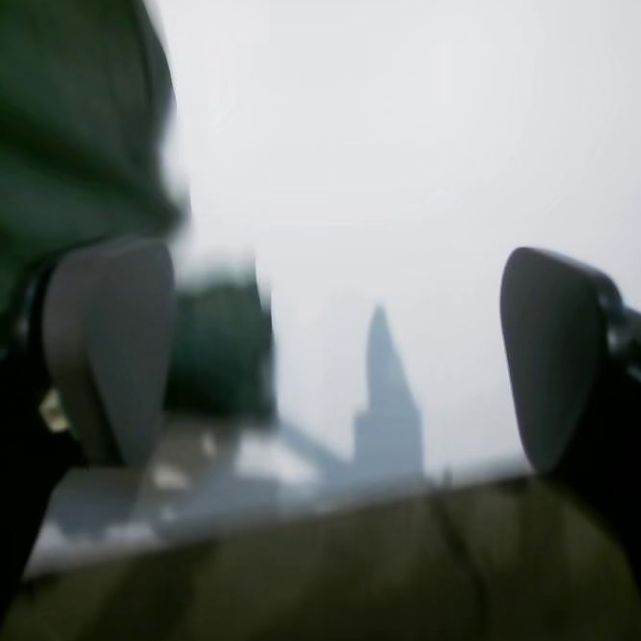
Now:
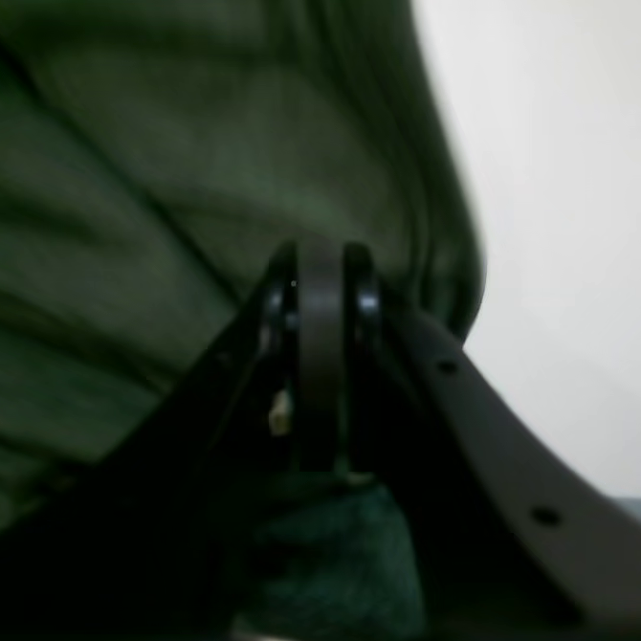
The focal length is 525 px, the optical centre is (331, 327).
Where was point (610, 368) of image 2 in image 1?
[210, 186]
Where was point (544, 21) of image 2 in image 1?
out of view
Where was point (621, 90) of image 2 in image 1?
out of view
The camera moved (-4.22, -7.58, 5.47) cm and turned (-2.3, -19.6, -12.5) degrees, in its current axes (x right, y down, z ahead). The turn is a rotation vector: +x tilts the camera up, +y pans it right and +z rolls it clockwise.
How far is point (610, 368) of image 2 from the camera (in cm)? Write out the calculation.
Match in image 1: (210, 186)
Lens distortion: small
Without the rotation = (210, 186) rotated by (2.3, 19.6, 12.5) degrees = (426, 161)
Parallax in y = 161 - 368 = -207 px
Pixels from centre = 161 - 327 = -166 px
Depth = (focal length * move down - pixels from centre * move ahead) / parallax = (525 * (-7.58) - (-166) * 5.47) / (-207) = (-3979.5 - (-908.02)) / (-207) = -3071.48 / (-207) = 14.8 cm
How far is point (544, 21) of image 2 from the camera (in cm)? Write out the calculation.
Match in image 1: out of view, so can't triangulate
Estimated depth: about 13.1 cm
